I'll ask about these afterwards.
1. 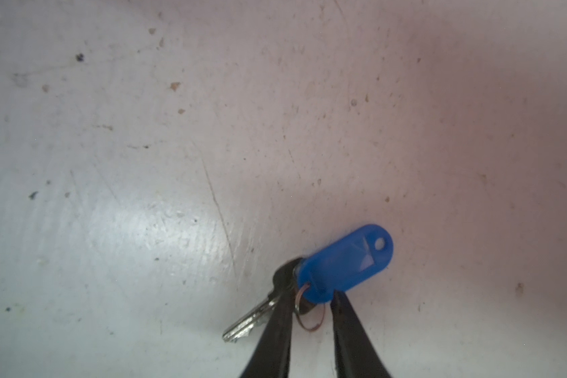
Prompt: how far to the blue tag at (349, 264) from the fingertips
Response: The Euclidean distance from the gripper fingertips to the blue tag at (349, 264) is 0.025 metres.

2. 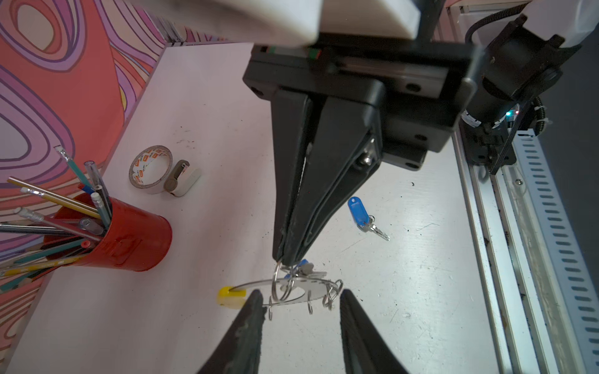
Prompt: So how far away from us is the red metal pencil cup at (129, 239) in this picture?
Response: In this image, the depth of the red metal pencil cup at (129, 239) is roughly 0.291 metres.

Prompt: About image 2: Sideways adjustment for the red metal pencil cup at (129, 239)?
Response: Measured left/right from the fingertips, the red metal pencil cup at (129, 239) sits 0.235 metres left.

